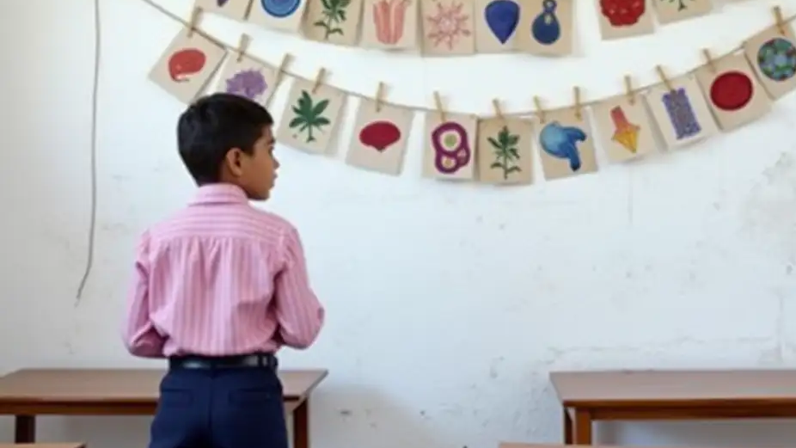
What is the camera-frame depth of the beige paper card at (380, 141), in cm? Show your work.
Edges: (386, 103), (370, 171)
Actual size across the view ≈ 19.0 cm
Apparent size = √((386 - 370)² + (171 - 103)²) = 70 px
Focal length ≈ 1260 px
Depth = focal length · actual size / apparent size = 1260 · 19.0 / 70 = 342.0 cm
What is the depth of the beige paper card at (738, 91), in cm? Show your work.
Edges: (706, 51), (744, 125)
Actual size across the view ≈ 22.6 cm
Apparent size = √((744 - 706)² + (125 - 51)²) = 83 px
Depth = focal length · actual size / apparent size = 1260 · 22.6 / 83 = 343.1 cm
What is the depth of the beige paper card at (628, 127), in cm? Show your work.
Edges: (615, 95), (634, 161)
Actual size across the view ≈ 18.4 cm
Apparent size = √((634 - 615)² + (161 - 95)²) = 69 px
Depth = focal length · actual size / apparent size = 1260 · 18.4 / 69 = 336.0 cm
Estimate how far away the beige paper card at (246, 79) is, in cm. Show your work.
Edges: (220, 69), (275, 87)
Actual size across the view ≈ 16.1 cm
Apparent size = √((275 - 220)² + (87 - 69)²) = 58 px
Depth = focal length · actual size / apparent size = 1260 · 16.1 / 58 = 349.8 cm
